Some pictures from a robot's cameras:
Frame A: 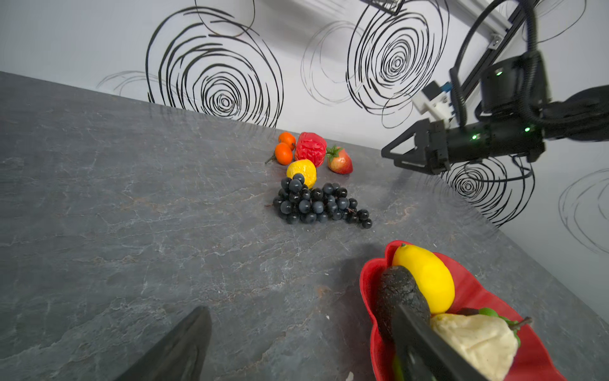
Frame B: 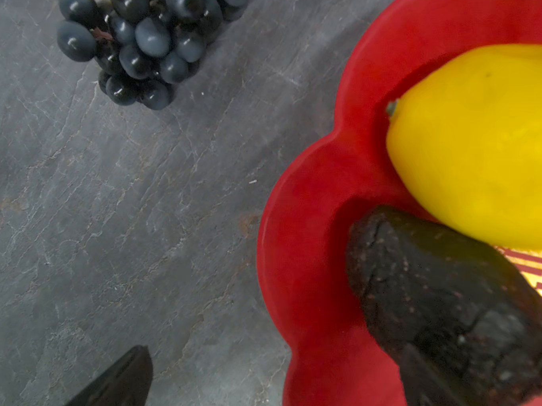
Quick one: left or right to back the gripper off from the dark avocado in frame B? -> Left
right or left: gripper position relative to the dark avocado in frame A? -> Left
